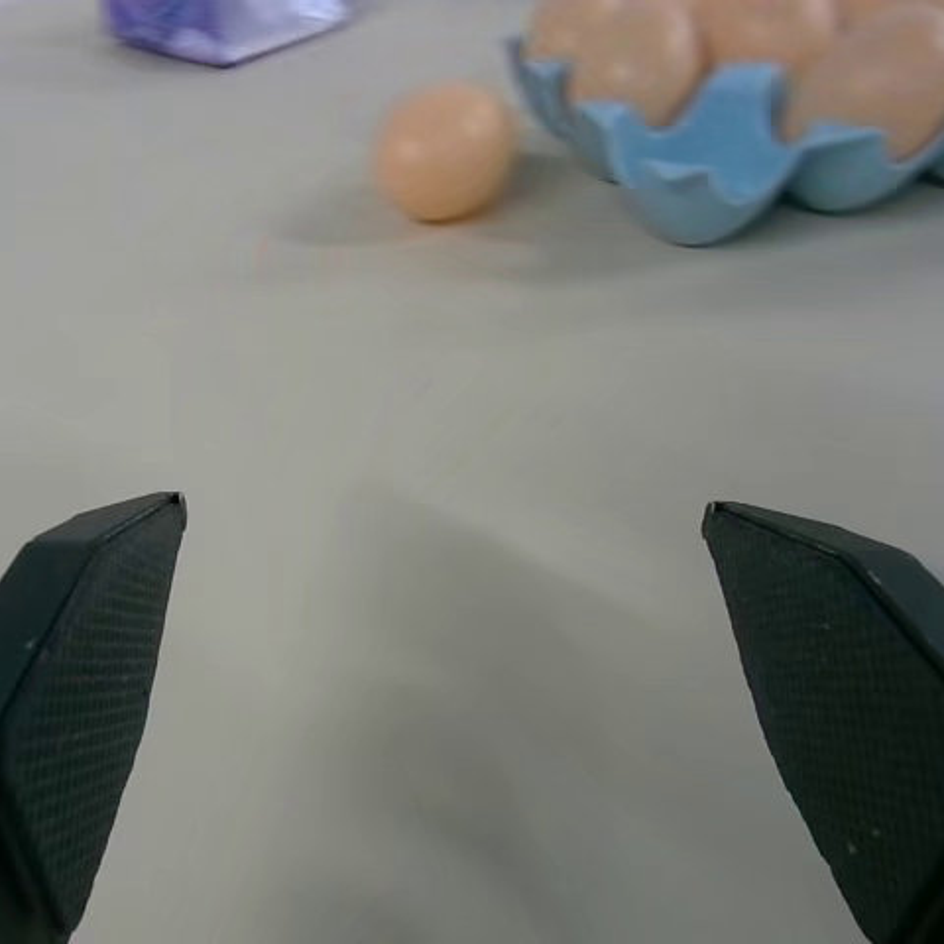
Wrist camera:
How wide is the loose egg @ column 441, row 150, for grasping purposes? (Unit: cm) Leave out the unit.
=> 4.6
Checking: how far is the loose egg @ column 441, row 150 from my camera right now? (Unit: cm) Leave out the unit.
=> 23.0
